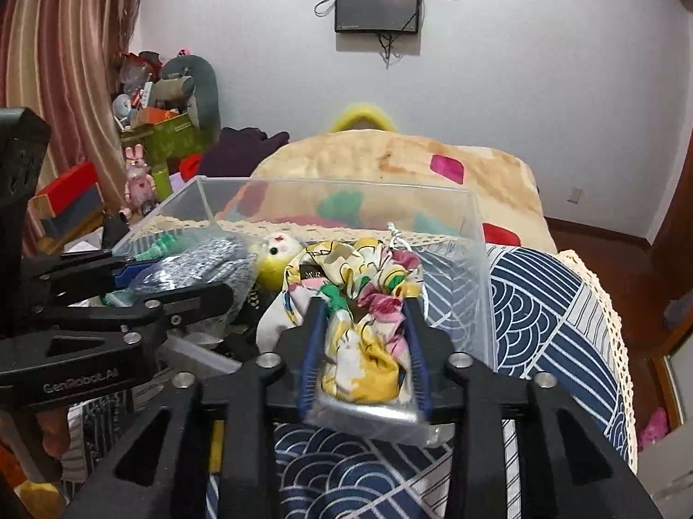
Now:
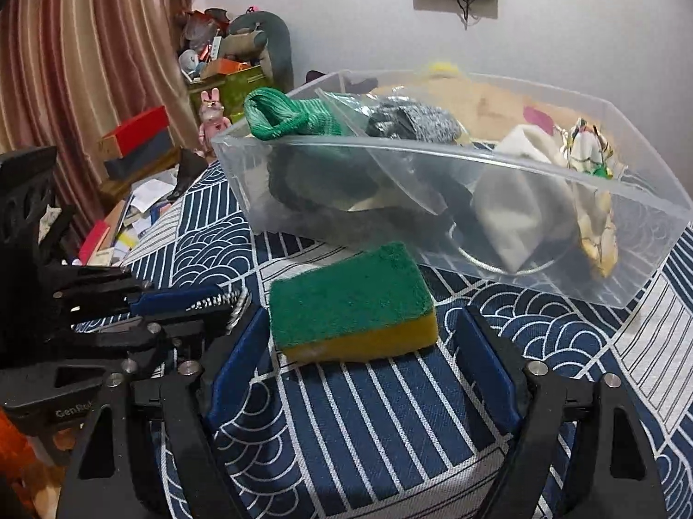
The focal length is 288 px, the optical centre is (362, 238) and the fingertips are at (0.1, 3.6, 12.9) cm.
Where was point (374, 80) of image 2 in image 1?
[234, 184]
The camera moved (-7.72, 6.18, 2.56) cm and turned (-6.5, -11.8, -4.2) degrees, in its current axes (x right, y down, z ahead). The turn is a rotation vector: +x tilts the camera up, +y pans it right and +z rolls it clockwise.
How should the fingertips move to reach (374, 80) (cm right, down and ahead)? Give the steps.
Same point in image 1: (234, 184)
Lens distortion: too large to triangulate
Estimated depth: about 24.2 cm
Right of the camera: about 1.2 cm
Down from the camera: about -15.0 cm
From the fingertips = (right, down, depth) - fingertips = (1.2, -15.0, 24.2) - (0.1, 3.6, 12.9) = (1.1, -18.6, 11.3) cm
Is that point where the fingertips would close? no
